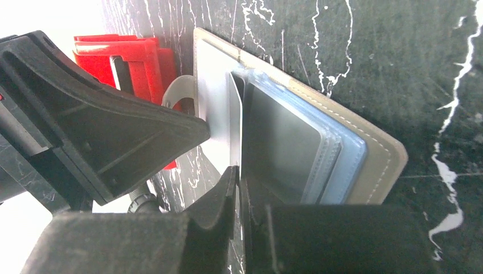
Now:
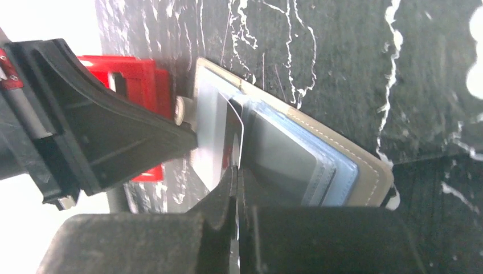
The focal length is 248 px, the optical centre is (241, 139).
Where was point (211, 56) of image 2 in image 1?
[218, 33]
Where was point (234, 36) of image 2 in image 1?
[245, 9]
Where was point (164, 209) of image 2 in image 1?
[180, 191]
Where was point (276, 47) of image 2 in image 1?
[299, 23]
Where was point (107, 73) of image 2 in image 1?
[106, 57]
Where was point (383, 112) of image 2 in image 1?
[447, 109]
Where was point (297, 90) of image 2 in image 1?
[326, 77]
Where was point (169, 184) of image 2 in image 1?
[183, 168]
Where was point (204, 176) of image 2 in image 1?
[218, 165]
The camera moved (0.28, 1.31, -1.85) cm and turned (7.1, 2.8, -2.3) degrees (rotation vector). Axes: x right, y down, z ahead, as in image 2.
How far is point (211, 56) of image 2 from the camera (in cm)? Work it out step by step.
In image 1: (218, 33)
Lens distortion: small
With the camera's turn undone = (218, 33) rotated by (-7.1, -2.8, 2.3) degrees = (210, 66)
Shift in y = 66 - 56 = 10 px
Pixels from centre = 66 - 139 = -73 px
Depth = (focal length × move down - pixels from centre × move ahead) / shift = (248 × 1.31 - (-73) × (-1.85)) / 10 = (324.88 - 135.05) / 10 = 189.83 / 10 = 19.0 cm
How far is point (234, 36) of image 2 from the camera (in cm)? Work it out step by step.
In image 1: (245, 9)
Lens distortion: small
With the camera's turn undone = (245, 9) rotated by (-7.1, -2.8, 2.3) degrees = (237, 46)
Shift in y = 46 - 36 = 10 px
Pixels from centre = 46 - 139 = -93 px
Depth = (focal length × move down - pixels from centre × move ahead) / shift = (248 × 1.31 - (-93) × (-1.85)) / 10 = (324.88 - 172.05) / 10 = 152.83 / 10 = 15.3 cm
